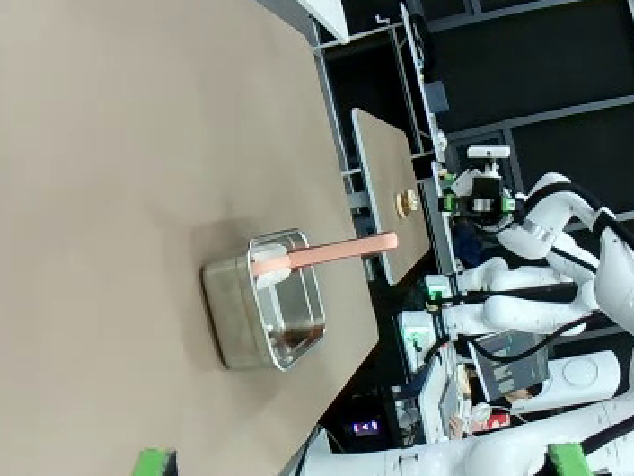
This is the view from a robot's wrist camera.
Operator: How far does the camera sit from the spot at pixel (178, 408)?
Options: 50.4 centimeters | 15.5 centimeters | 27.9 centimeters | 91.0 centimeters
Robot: 50.4 centimeters
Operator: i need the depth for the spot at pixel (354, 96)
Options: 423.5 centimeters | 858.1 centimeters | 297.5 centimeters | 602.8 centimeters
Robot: 423.5 centimeters
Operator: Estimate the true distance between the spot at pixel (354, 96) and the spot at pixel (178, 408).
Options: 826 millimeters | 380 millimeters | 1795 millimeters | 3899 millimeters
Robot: 3899 millimeters
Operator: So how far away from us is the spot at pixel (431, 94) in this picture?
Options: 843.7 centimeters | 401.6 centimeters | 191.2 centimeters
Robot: 401.6 centimeters
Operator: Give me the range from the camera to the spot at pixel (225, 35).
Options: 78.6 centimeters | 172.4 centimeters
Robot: 78.6 centimeters
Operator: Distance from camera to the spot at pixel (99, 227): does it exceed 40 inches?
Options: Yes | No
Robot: No
